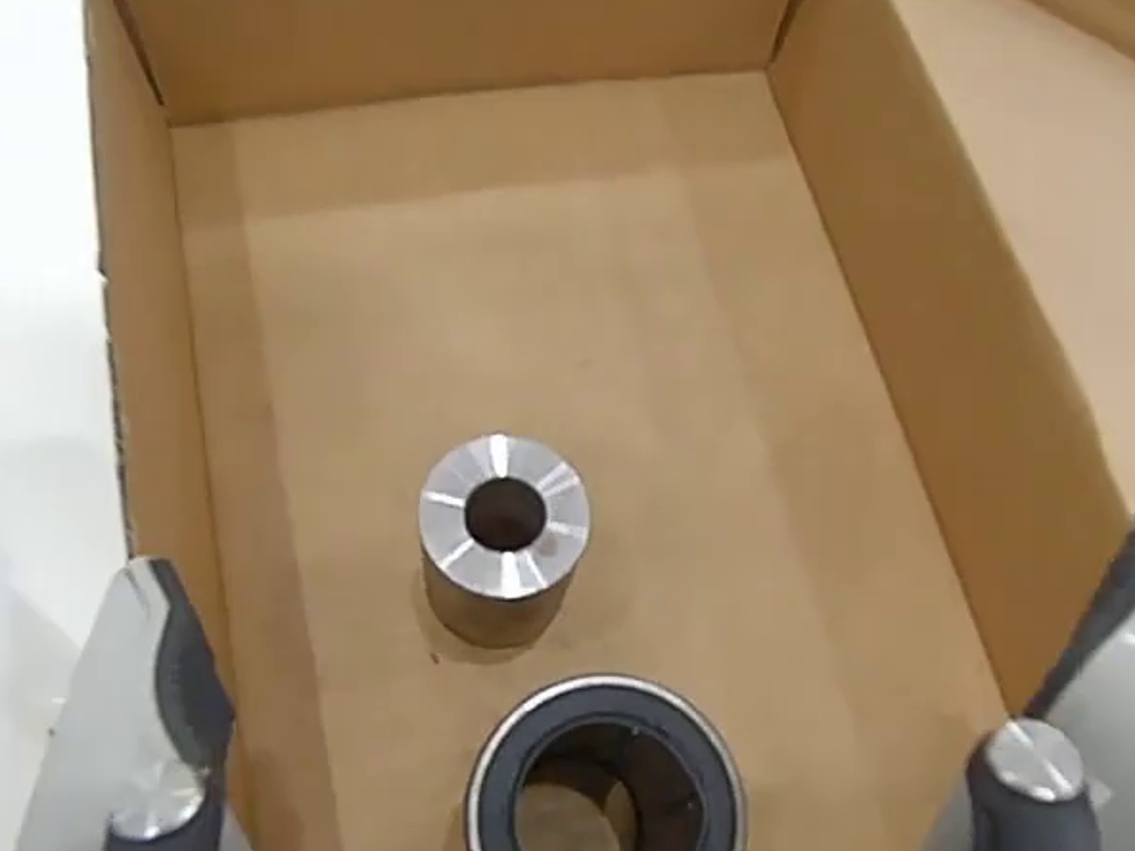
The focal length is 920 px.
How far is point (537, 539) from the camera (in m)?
0.198
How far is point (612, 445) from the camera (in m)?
0.263
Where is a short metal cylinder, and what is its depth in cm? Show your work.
Position in the image: (499, 505)
Opposite edges: (420, 540), (587, 540)
Size in pixels = 587 - 420 = 167 px
Actual size ≈ 3.5 cm
Depth = focal length * actual size / size in pixels = 920 * 3.5 / 167 = 19.3 cm
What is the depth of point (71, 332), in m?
0.255
